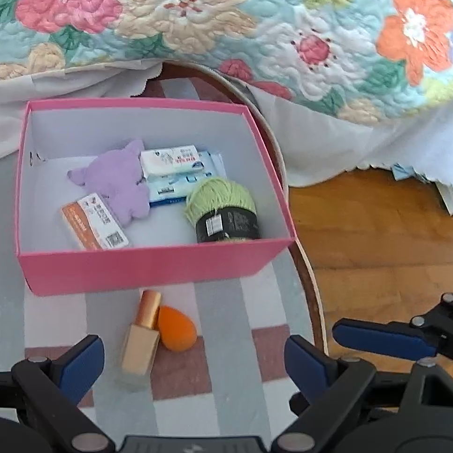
If this image were projected onto a thin translucent screen, which side of the green yarn ball near x=220, y=200 would the orange-and-white pack near x=94, y=223 seem to be on, right or left, to someone standing behind the screen?

right

Tap the green yarn ball near x=220, y=200 on its left side, camera view. Does the green yarn ball near x=220, y=200 end up farther or closer, relative to the orange-and-white pack near x=94, y=223?

farther

